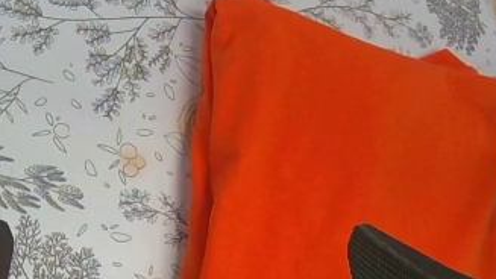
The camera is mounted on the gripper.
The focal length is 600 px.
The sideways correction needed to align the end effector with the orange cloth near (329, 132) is 3.3 inches right.
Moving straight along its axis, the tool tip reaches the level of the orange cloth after 5.8 inches.
